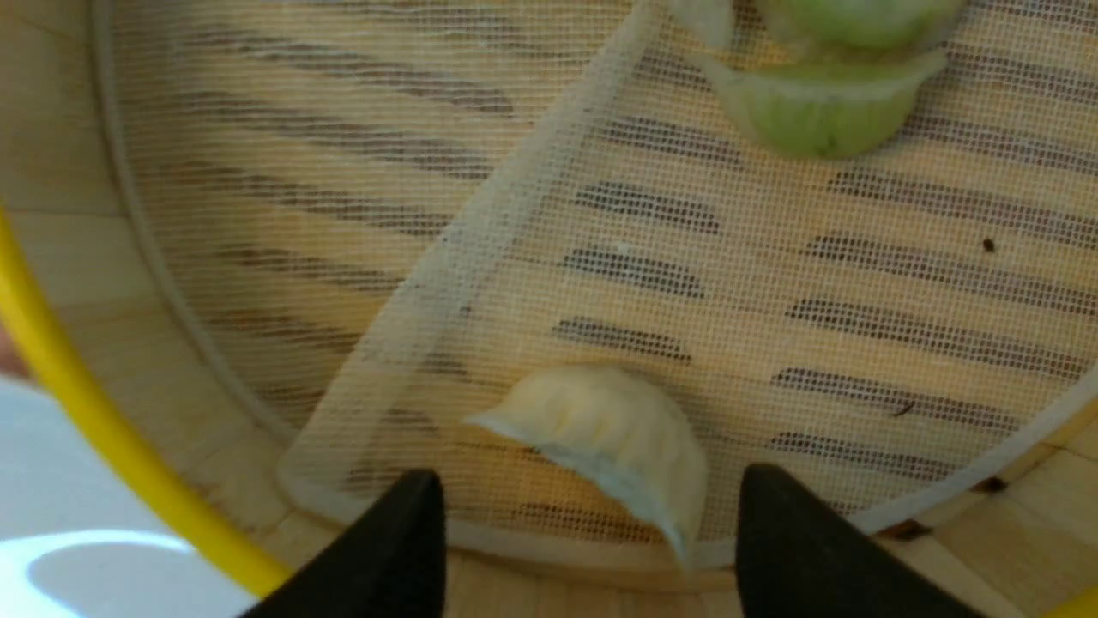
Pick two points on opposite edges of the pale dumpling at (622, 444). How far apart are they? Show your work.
Physical size ≈ 4.6 cm
Edge pixels: (523, 378), (704, 499)
Size in the image = √((704 - 523)² + (499 - 378)²) = 218 px
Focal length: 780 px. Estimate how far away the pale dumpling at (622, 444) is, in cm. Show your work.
Distance = focal length · physical size / size in the image = 780 · 4.6 / 218 = 16.5 cm
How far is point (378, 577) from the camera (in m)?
0.085
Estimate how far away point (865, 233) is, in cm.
16.2
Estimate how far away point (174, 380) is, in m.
0.143
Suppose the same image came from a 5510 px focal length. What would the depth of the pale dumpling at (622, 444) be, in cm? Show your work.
Distance = focal length · physical size / size in the image = 5510 · 4.6 / 218 = 116.3 cm
